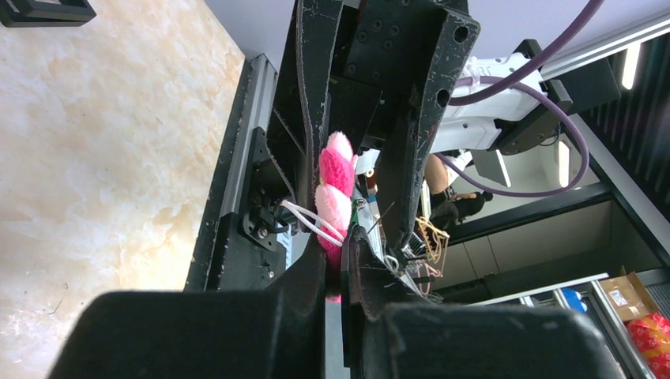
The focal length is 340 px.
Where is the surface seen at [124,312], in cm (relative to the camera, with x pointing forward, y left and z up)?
(3.3, 2.1, -1.2)

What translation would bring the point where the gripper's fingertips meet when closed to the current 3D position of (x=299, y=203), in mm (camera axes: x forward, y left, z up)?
(16, 20, 13)

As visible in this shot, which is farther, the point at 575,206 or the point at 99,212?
the point at 575,206

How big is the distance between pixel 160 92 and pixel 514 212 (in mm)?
4378

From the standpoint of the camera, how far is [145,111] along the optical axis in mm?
344

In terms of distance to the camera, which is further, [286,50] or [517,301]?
[517,301]

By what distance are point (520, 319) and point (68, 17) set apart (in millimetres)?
373

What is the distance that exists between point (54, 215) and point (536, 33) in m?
0.803

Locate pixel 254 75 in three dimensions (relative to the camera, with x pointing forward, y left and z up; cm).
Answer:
(61.8, 15.6, 20.7)

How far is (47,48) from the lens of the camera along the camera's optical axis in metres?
0.270

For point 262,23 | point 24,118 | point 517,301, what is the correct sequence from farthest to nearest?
1. point 517,301
2. point 262,23
3. point 24,118

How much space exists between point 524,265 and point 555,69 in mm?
4107

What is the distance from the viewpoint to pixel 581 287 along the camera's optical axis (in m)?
3.515

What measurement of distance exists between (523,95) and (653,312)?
4012mm

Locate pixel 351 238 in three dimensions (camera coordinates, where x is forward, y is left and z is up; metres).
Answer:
(0.124, -0.004, -0.018)

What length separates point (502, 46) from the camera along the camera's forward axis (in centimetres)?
69.2

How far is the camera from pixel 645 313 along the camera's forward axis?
3066mm

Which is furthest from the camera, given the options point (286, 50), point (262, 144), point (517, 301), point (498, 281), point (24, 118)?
point (498, 281)

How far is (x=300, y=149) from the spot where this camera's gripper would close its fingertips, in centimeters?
5.2

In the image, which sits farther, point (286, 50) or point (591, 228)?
point (591, 228)

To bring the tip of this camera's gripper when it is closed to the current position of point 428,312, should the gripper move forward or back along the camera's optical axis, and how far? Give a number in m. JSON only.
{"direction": "back", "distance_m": 0.108}

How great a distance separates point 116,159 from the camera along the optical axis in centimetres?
29.3

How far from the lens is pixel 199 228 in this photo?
1.175ft

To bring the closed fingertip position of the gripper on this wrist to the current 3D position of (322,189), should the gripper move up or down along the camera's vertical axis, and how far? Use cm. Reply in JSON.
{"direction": "up", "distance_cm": 1.9}

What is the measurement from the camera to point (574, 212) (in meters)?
3.890

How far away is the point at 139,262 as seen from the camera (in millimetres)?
281
